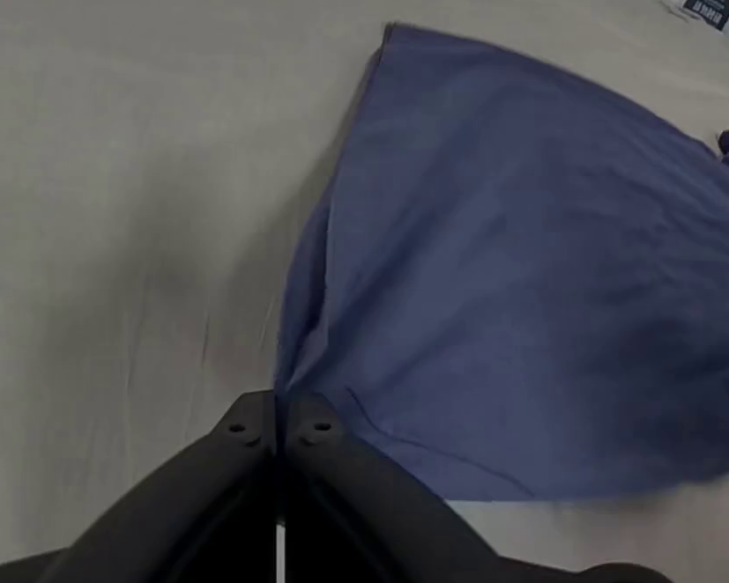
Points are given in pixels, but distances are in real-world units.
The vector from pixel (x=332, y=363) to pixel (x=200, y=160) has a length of 144 millimeters.
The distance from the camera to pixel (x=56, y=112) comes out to 256 millimeters.
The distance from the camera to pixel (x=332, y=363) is 237 millimeters.
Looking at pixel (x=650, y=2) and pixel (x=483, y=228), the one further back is pixel (x=650, y=2).
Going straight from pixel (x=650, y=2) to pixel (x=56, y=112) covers 1143 millimeters.
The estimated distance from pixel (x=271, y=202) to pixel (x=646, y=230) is 303 millimeters.
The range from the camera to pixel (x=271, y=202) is 282 millimeters.
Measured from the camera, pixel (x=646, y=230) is 376 millimeters away.
